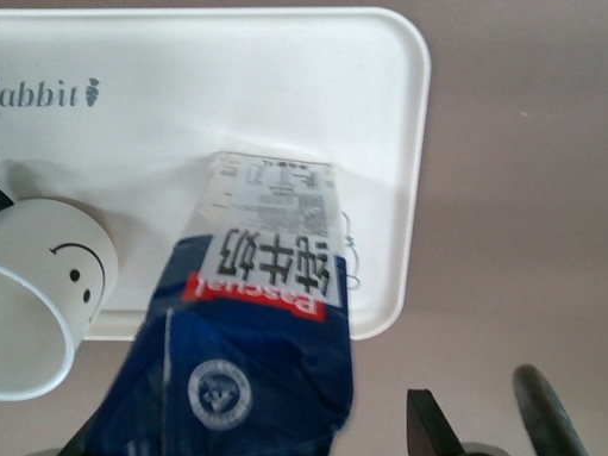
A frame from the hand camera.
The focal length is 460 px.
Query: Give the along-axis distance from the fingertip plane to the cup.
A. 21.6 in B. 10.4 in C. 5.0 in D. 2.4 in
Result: C
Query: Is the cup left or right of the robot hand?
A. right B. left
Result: B
